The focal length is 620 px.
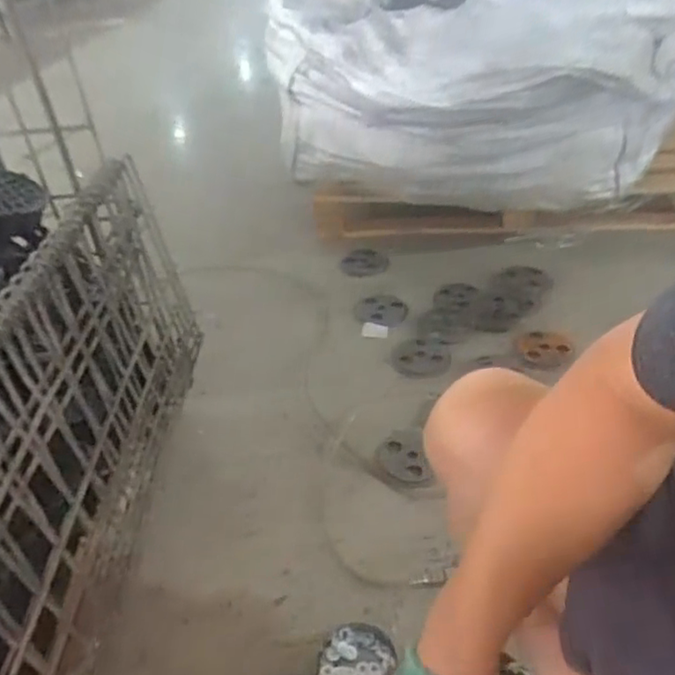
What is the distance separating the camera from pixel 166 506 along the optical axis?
1.016m

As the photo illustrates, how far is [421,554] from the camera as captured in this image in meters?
0.935

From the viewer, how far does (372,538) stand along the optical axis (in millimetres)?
969

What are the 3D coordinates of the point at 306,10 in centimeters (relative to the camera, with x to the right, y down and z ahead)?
(-7.7, -80.4, 151.3)

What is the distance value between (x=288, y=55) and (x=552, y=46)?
0.677 meters

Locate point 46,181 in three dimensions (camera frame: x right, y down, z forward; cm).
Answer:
(-42.9, -23.0, 90.7)

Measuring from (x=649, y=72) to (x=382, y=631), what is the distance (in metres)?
1.153

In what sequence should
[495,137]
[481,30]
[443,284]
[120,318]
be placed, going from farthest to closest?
[443,284], [495,137], [481,30], [120,318]

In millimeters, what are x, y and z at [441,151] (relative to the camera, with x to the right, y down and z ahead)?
(213, -380, 1257)

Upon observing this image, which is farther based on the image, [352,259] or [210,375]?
[352,259]

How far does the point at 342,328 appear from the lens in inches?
53.36

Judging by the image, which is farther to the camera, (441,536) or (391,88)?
(391,88)

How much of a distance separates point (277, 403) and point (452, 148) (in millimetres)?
624

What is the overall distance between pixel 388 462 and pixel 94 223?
2.005 ft

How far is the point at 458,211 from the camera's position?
163.0 centimetres

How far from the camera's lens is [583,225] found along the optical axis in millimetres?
1547

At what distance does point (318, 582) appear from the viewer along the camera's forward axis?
91.2 centimetres

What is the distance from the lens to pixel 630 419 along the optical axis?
438 millimetres

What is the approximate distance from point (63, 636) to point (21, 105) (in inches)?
25.94

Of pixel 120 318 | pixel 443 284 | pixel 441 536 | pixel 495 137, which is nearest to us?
pixel 120 318

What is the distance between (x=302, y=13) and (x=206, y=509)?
3.911 feet

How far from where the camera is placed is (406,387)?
1230 mm

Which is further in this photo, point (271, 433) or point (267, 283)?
point (267, 283)
